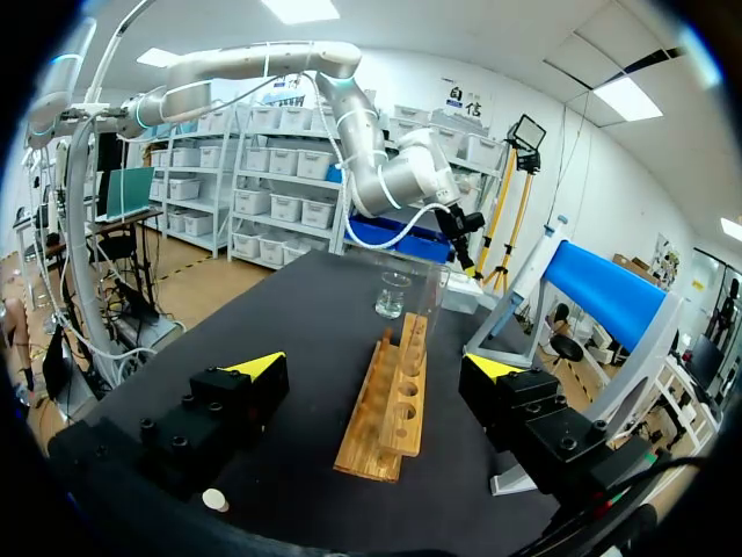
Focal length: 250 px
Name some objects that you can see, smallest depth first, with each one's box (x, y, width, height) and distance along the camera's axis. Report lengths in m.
- glass beaker: [376, 272, 36, 47]; 0.505 m
- white storage bin: [465, 133, 39, 35]; 1.606 m
- white storage bin: [431, 125, 34, 33]; 1.657 m
- white storage bin: [394, 104, 35, 20]; 1.694 m
- white storage bin: [388, 118, 36, 24]; 1.737 m
- white storage bin: [248, 107, 34, 23]; 1.787 m
- white storage bin: [279, 107, 33, 25]; 1.794 m
- white storage bin: [311, 107, 26, 29]; 1.796 m
- white storage bin: [297, 150, 36, 30]; 1.822 m
- white storage bin: [269, 149, 29, 26]; 1.896 m
- white storage bin: [199, 146, 38, 23]; 1.923 m
- white storage bin: [242, 147, 28, 25]; 1.950 m
- white storage bin: [172, 147, 29, 20]; 2.013 m
- white storage bin: [234, 190, 37, 25]; 2.029 m
- white storage bin: [301, 200, 34, 29]; 2.036 m
- white metal shelf: [232, 211, 101, 28]; 2.039 m
- white storage bin: [270, 193, 33, 29]; 2.039 m
- white storage bin: [283, 239, 44, 26]; 2.079 m
- white storage bin: [169, 179, 32, 22]; 2.165 m
- white storage bin: [183, 211, 30, 26]; 2.289 m

